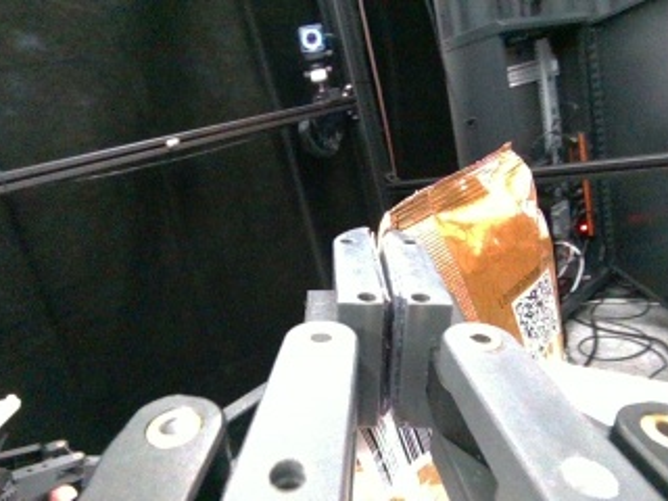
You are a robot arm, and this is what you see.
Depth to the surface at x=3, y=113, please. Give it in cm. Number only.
93.5
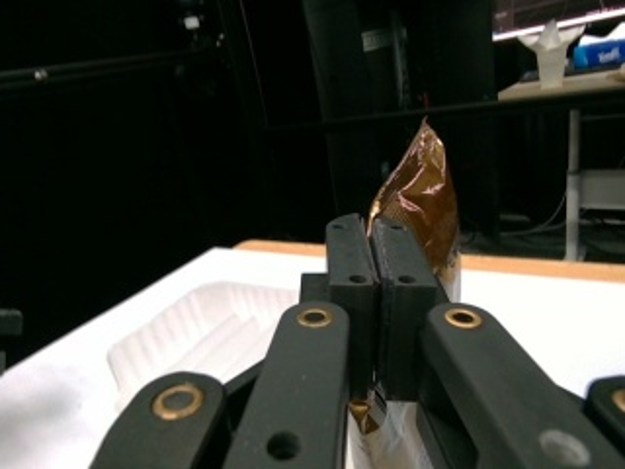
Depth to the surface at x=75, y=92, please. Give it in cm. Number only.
119.3
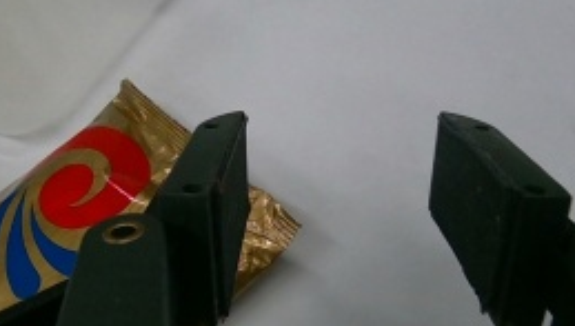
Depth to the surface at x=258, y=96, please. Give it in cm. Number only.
19.7
